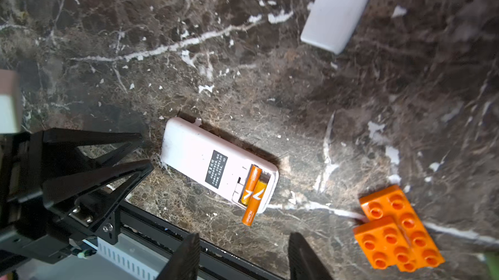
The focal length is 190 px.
1. To line the gripper up with the battery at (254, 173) along the image's horizontal axis, should it move left or right?
right
2. Would the readable label be to the right of the fingers in this picture?
no
3. Looking at this image, if the gripper moves 0.13 metres forward, will the fingertips stop short of the readable label?
no
4. If we drive the gripper forward 0.16 metres, do the fingertips go past the point where they'd be even with the battery?
yes
